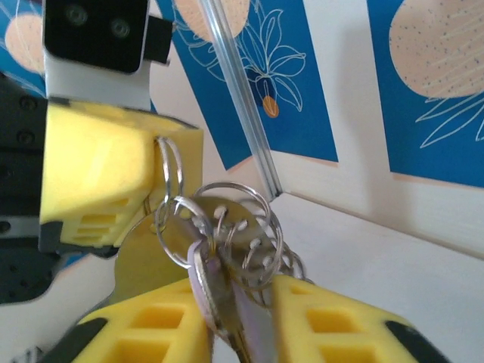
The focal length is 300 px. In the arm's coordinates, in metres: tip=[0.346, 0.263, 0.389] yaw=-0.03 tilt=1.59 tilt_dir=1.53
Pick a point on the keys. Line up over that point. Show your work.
Keys: pixel (208, 291)
Spot straight below the gripper: (244, 287)
Offset right in the picture ≈ -0.003 m
Offset up in the picture ≈ -0.017 m
Picture right, in the arm's axes = (cos(yaw), sin(yaw)) = (cos(-0.03), sin(-0.03)) = (1.000, -0.030)
Picture up, in the arm's axes = (-sin(yaw), cos(yaw)) = (0.030, 1.000)
Move = offset right × picture right + offset up × picture up = -0.003 × (1.000, -0.030) + (-0.017) × (0.030, 1.000) = (-0.004, -0.017) m
Goal = tip + move = (0.346, 0.263) + (-0.004, -0.017) = (0.342, 0.246) m
Length of the move = √((-0.004)² + (-0.017)²) = 0.017 m
Lined up to begin with (within 0.02 m)? 0.017 < 0.02, so yes
